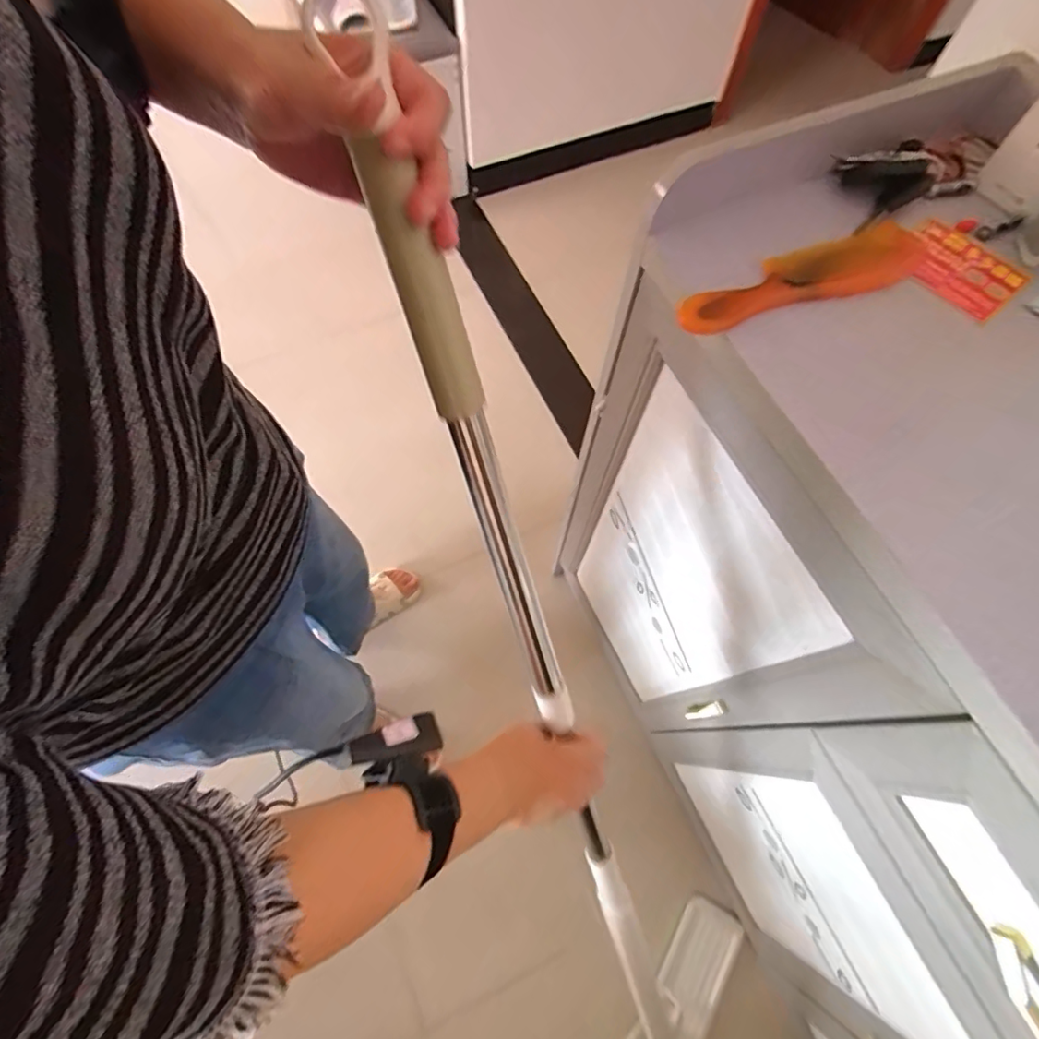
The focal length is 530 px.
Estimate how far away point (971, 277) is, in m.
0.406
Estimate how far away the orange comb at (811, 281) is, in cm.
39.6
